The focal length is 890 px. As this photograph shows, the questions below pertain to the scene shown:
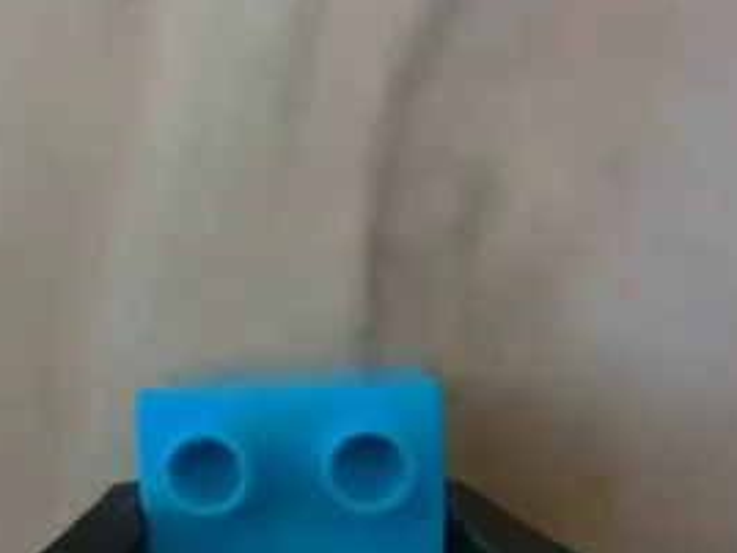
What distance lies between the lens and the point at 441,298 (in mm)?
99

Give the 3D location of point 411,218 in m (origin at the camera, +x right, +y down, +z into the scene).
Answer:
(0.004, -0.006, 0.098)

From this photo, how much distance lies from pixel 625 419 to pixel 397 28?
4.8cm

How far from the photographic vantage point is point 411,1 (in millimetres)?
98

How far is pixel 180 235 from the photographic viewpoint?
98 millimetres

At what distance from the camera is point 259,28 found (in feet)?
0.32

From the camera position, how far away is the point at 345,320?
0.10 m

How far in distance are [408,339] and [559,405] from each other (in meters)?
0.02

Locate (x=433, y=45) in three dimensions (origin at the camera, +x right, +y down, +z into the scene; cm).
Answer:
(0.6, -2.4, 9.8)

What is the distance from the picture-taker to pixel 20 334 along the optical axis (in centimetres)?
9.8

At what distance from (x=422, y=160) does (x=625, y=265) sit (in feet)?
0.08

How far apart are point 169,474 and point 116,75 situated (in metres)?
0.04

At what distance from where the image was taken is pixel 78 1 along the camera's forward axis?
9.7 centimetres

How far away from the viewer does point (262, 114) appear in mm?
98
